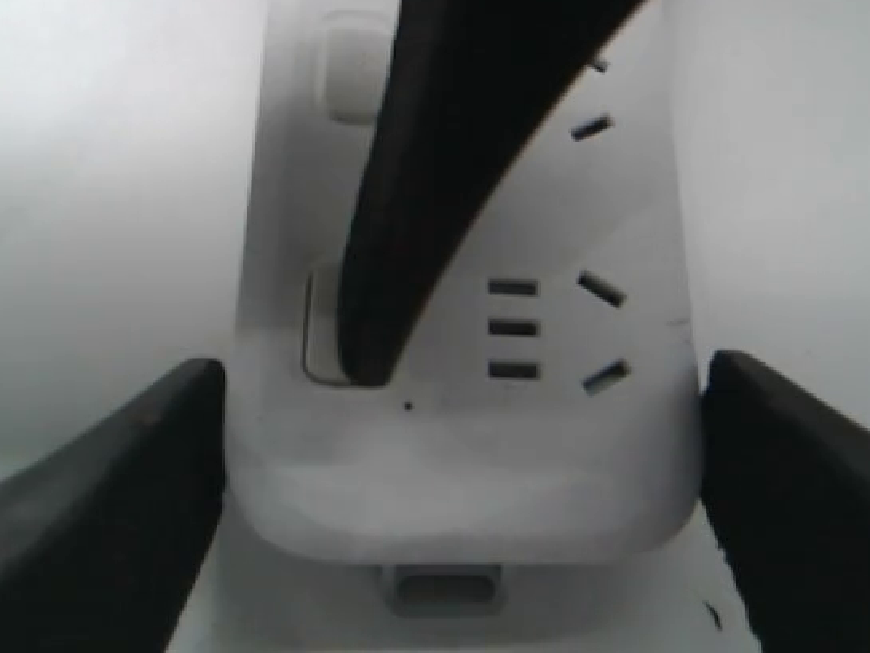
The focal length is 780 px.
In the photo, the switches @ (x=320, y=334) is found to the left of the gripper.
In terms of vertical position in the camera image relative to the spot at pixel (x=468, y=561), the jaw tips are further up.
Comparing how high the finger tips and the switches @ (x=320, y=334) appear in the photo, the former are lower.
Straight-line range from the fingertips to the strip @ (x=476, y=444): 0.8 centimetres.
